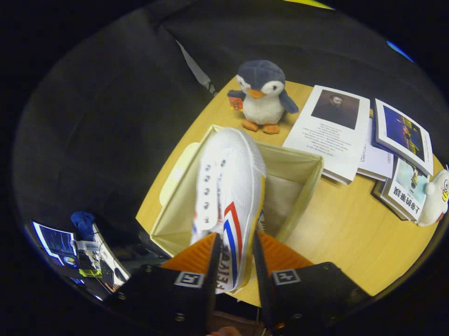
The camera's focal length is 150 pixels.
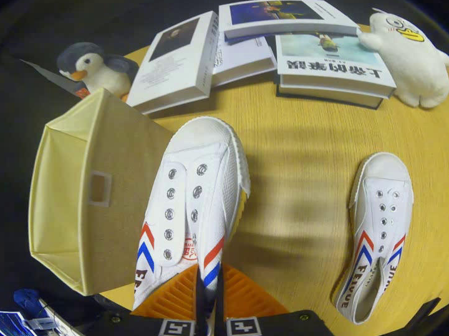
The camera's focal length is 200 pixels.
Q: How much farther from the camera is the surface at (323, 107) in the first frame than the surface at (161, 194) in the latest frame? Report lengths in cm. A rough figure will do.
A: 15 cm
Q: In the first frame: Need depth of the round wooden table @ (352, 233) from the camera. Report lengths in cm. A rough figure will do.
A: 23 cm
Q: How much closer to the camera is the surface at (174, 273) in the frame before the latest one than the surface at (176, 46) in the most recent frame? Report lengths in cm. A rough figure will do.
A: 25 cm
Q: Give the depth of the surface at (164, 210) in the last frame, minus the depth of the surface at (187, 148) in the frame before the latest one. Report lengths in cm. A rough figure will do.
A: -37 cm
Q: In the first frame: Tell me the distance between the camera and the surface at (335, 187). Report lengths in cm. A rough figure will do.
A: 30 cm
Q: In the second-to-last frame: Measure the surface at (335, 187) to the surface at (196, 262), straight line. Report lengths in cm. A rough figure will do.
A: 36 cm
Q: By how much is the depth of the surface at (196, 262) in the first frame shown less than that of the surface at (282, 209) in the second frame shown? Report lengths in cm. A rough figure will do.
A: 18 cm
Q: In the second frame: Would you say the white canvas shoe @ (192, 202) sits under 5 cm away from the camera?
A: no
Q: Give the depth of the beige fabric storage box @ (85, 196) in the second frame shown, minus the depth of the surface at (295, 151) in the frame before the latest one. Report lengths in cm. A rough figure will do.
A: -3 cm
